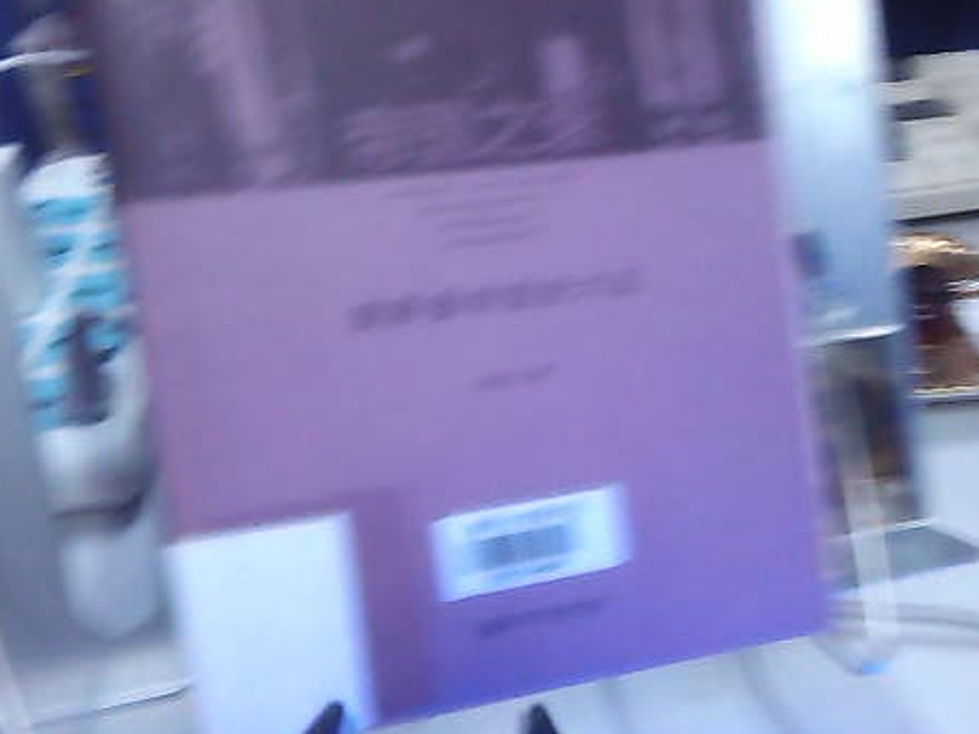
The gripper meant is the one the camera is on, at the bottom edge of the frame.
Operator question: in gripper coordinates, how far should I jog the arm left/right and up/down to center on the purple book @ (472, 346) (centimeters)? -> Left: 0.5 cm; down: 2.5 cm
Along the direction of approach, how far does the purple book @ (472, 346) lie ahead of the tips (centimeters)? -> ~11.5 cm
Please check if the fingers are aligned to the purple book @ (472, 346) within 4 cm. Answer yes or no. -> Yes
